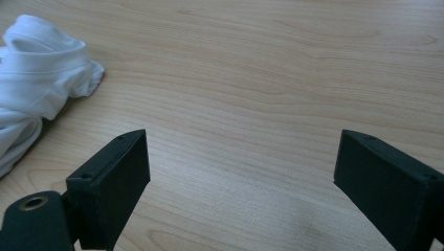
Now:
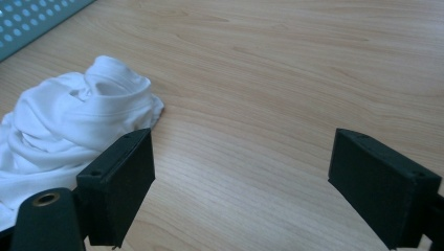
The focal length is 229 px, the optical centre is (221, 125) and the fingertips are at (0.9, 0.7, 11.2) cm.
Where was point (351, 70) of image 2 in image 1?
[292, 21]
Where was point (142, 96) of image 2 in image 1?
[74, 56]
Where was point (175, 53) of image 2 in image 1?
[118, 21]
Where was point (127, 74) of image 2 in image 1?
[55, 36]
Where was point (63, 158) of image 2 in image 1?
out of view
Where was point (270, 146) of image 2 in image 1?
[211, 97]
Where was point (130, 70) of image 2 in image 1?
[60, 32]
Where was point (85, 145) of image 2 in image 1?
[5, 107]
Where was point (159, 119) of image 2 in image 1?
[100, 84]
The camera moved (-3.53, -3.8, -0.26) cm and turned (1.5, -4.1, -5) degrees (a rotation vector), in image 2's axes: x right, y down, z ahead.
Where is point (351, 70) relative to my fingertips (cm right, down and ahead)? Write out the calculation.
Same point in image 1: (292, 21)
Lens distortion: small
With the camera's turn undone = (292, 21) rotated by (-1.5, 4.1, 5) degrees = (318, 33)
Shift in y = 33 - 70 = -37 px
Pixels from centre = 33 - 125 = -92 px
Depth = (focal length * move down - pixels from centre * move ahead) / shift = (229 * (-3.8) - (-92) * (-0.26)) / (-37) = (-870.2 - 23.92) / (-37) = -894.12 / (-37) = 24.2 cm
Right of the camera ~ 13.9 cm
Down from the camera ~ -5.9 cm
From the fingertips = (right, down, depth) - fingertips = (13.9, -5.9, 24.2) - (0.9, 0.7, 11.2) = (13.0, -6.6, 13.0) cm
Would closing now pinch that exact spot? no
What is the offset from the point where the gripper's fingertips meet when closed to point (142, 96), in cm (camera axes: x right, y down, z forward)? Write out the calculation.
Same point in image 1: (74, 56)
Lens distortion: small
With the camera's turn undone = (74, 56) rotated by (-1.5, 4.1, 5) degrees = (103, 54)
Shift in y = 54 - 96 = -42 px
Pixels from centre = 54 - 125 = -71 px
Depth = (focal length * move down - pixels from centre * move ahead) / shift = (229 * (-3.8) - (-71) * (-0.26)) / (-42) = (-870.2 - 18.46) / (-42) = -888.66 / (-42) = 21.2 cm
Right of the camera = (x - centre x) * depth / focal length = (142 - 221) * 21.2 / 229 = -7.3 cm
Down from the camera = (y - centre y) * depth / focal length = (96 - 125) * 21.2 / 229 = -2.7 cm
From the fingertips = (right, down, depth) - fingertips = (-7.3, -2.7, 21.2) - (0.9, 0.7, 11.2) = (-8.2, -3.4, 10.0) cm
Would closing now pinch that exact spot? no
